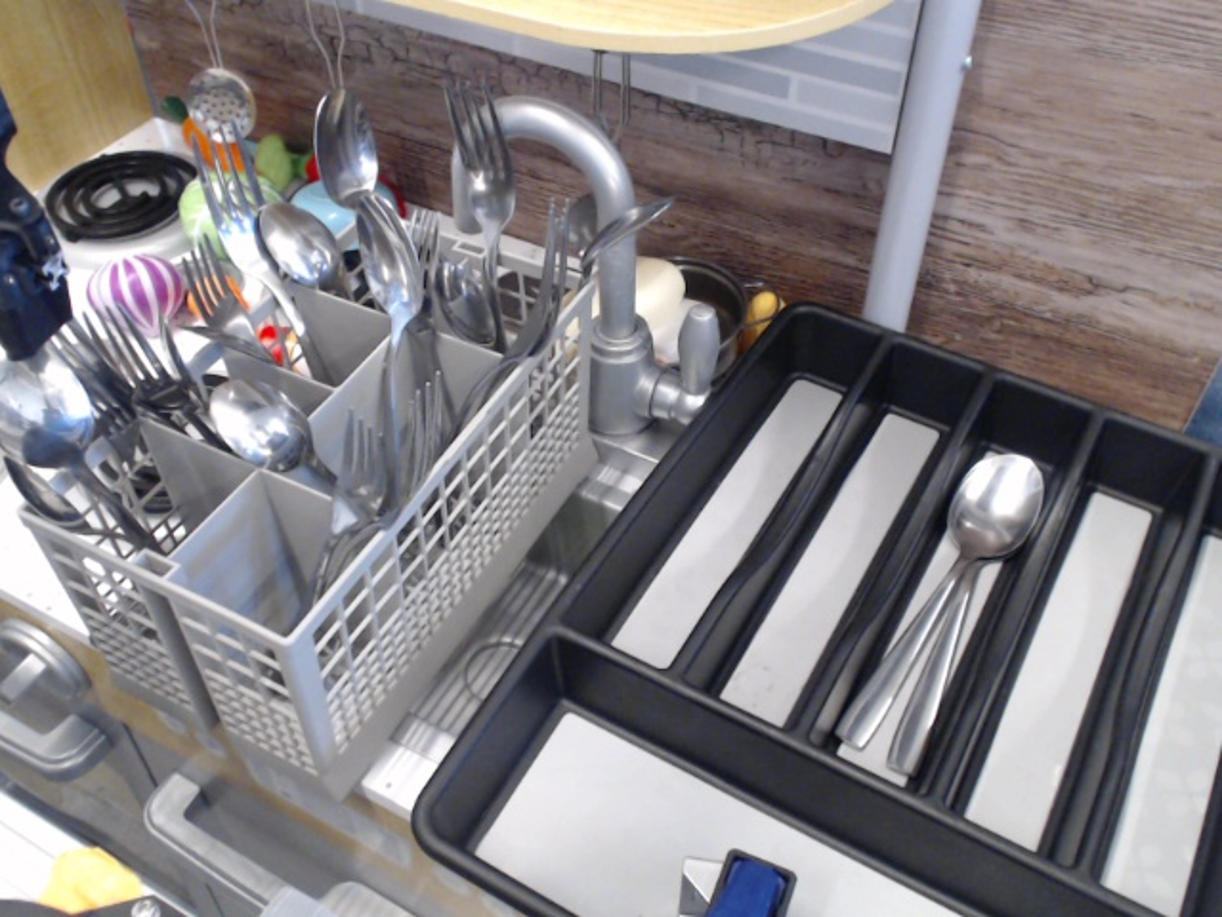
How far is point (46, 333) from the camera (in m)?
0.424
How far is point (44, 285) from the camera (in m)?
0.388
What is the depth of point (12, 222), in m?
0.369
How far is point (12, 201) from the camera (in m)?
0.375
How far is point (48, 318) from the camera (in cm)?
42.1
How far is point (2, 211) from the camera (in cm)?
37.2
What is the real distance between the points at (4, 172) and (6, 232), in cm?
2.6
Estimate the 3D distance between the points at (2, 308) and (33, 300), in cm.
1.9
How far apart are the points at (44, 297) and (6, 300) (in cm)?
2.8
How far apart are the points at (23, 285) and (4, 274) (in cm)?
1.1
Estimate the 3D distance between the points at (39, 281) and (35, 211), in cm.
2.6
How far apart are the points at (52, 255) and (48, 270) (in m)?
0.006
